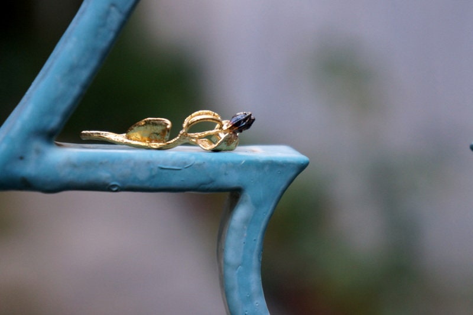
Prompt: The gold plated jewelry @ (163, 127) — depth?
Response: Looks like 22.0 cm.

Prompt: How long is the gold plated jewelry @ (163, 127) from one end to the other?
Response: Best guess, 4.8 cm.

